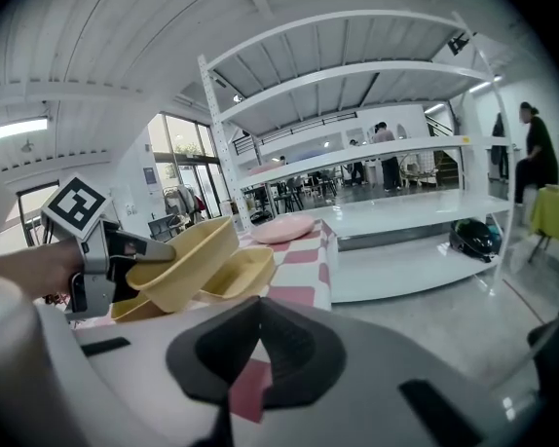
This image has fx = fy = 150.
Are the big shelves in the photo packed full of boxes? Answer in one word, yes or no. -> No
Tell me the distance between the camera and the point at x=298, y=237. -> 19.2 in
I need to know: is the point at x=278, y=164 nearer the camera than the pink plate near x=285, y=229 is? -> no
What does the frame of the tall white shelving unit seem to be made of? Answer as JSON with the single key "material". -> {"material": "metal"}
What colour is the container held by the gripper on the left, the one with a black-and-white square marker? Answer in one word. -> Yellow
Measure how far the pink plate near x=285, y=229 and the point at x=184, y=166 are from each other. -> 199.0 in
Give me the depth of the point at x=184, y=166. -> 160.5 in
